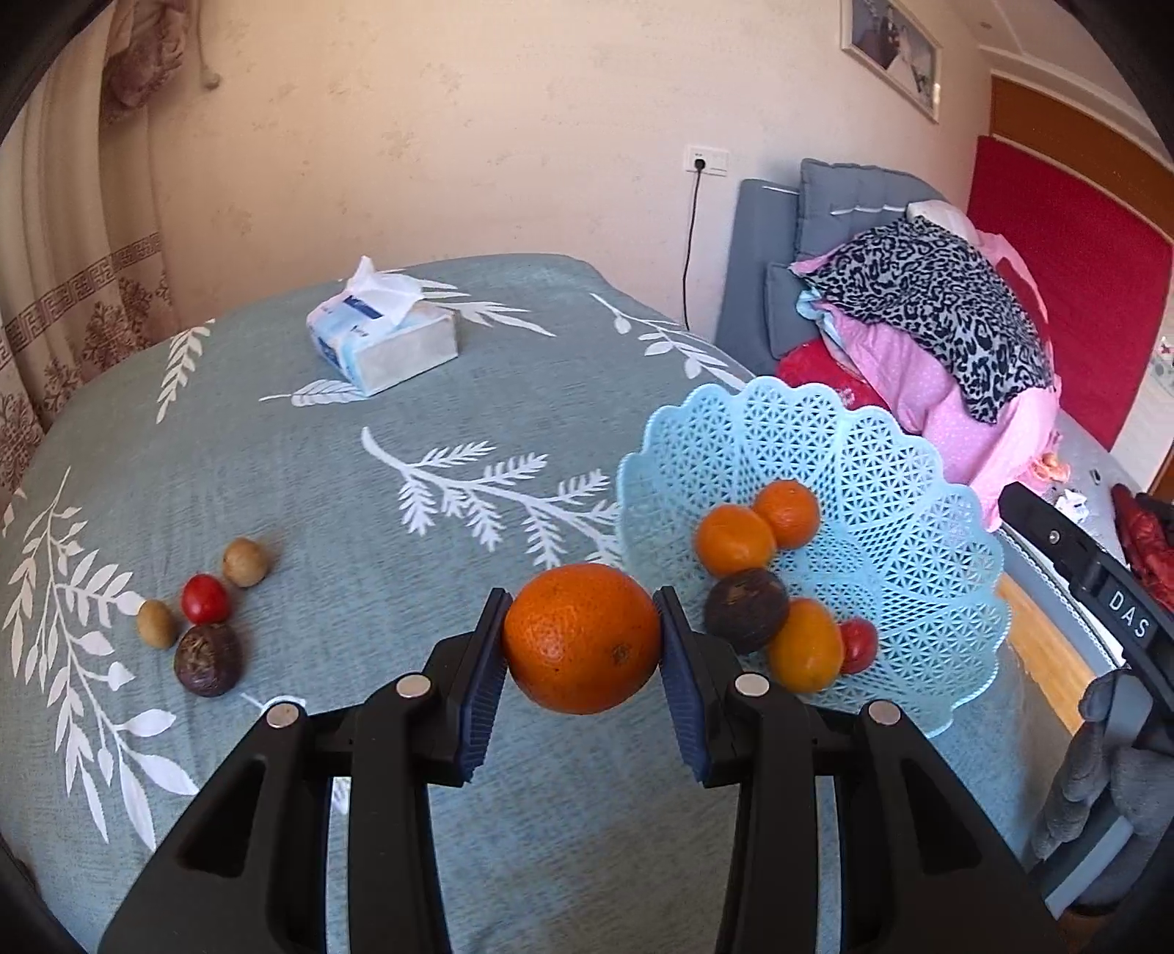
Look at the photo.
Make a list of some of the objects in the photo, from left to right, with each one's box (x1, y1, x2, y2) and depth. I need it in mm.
1. tissue pack: [307, 273, 457, 396]; 301 mm
2. light blue plastic basket: [618, 378, 1010, 736]; 220 mm
3. gray cushion: [765, 262, 818, 358]; 1324 mm
4. gray cushion: [795, 159, 943, 261]; 1117 mm
5. red tomato: [839, 617, 878, 675]; 172 mm

